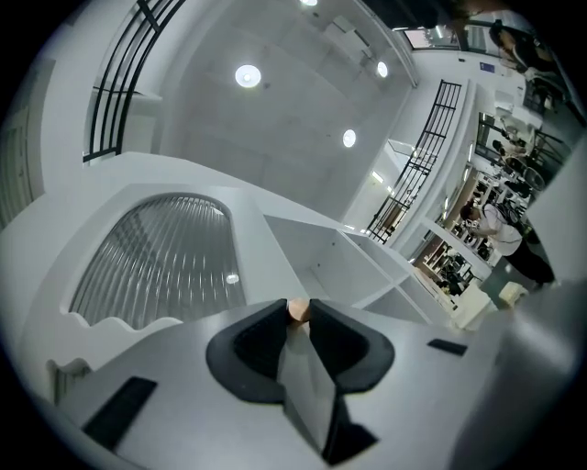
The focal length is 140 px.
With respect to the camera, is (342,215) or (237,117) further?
(342,215)

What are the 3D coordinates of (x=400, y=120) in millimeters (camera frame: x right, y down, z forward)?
(4003, -4296, 3612)

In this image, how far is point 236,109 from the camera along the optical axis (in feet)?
9.29

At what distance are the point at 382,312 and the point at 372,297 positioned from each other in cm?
19.0

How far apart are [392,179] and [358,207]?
2.52m

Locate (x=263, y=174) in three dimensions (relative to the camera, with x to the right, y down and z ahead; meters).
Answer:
(-1.042, -1.978, 4.396)

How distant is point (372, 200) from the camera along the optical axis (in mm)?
6526

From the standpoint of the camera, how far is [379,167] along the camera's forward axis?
5376 millimetres

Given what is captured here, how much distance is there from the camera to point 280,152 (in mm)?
4102

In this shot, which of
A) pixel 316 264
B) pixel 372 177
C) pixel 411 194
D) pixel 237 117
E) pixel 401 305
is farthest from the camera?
pixel 372 177

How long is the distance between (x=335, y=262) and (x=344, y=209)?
20.228 ft

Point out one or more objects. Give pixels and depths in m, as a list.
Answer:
- small tan knob (298, 310): 0.102 m

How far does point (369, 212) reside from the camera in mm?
6984

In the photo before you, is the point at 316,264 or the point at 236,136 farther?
the point at 236,136

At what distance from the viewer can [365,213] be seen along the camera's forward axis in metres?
6.92

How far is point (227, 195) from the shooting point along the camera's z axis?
22.2 cm

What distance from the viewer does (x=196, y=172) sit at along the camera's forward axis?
3.916 ft

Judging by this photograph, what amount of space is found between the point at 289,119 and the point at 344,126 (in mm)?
1968
